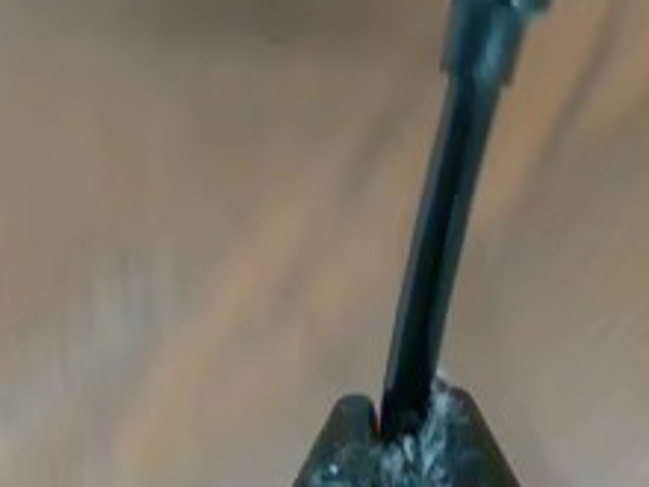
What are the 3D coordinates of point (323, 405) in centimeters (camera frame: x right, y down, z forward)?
(0.0, 4.6, 28.3)

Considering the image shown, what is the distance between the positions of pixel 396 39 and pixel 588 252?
0.087 meters

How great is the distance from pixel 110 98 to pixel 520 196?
13.2cm

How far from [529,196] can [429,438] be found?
0.203m

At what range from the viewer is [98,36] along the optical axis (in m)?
0.308

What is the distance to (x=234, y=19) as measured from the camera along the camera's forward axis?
30.1cm

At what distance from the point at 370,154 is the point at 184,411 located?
94 millimetres

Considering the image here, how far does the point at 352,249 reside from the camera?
11.30 inches

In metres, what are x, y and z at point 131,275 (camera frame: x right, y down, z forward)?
(-0.058, 0.009, 0.297)

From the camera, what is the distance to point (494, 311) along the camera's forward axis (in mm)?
278

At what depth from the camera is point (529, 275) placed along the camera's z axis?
0.278 meters

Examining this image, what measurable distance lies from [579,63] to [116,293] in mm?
156

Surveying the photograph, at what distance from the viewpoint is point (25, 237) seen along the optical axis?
0.304 meters

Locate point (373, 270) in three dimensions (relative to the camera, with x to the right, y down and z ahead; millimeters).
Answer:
(15, 7, 285)

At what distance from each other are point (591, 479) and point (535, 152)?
0.094m

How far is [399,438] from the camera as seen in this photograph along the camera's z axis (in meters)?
0.089

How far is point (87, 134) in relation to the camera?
0.305 metres

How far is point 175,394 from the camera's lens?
0.954ft
